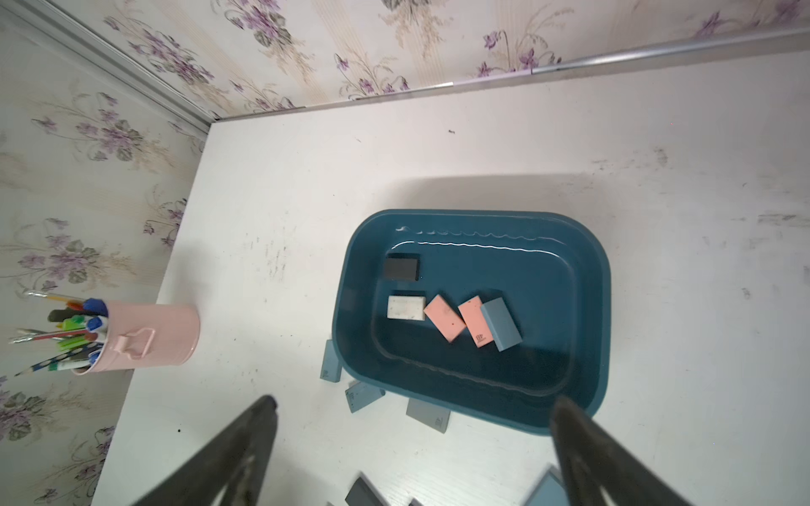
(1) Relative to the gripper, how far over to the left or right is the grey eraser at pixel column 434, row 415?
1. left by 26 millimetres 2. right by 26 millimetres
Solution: 2
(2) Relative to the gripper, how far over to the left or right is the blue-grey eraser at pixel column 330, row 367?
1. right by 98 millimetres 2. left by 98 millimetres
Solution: 2
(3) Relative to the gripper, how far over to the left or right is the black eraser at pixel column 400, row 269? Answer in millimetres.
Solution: Left by 10 millimetres
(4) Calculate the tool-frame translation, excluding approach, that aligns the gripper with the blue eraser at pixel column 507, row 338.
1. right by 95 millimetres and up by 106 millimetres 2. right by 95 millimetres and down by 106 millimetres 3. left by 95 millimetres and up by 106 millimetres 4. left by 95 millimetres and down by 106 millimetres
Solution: 2
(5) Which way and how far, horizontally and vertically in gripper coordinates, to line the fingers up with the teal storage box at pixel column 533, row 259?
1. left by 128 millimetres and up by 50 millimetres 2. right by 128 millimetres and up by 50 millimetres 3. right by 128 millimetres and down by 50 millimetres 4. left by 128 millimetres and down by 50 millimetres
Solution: 3
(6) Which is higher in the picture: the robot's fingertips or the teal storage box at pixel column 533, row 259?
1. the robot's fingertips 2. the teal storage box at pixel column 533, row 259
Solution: 2
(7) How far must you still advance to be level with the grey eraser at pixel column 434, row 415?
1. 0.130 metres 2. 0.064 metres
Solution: 1
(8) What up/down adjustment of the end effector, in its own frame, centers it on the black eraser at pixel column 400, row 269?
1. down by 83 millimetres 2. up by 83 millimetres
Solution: 1
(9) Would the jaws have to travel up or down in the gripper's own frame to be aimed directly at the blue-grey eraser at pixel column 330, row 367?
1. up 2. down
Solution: 2
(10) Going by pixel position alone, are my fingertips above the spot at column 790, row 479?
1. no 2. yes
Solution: 2
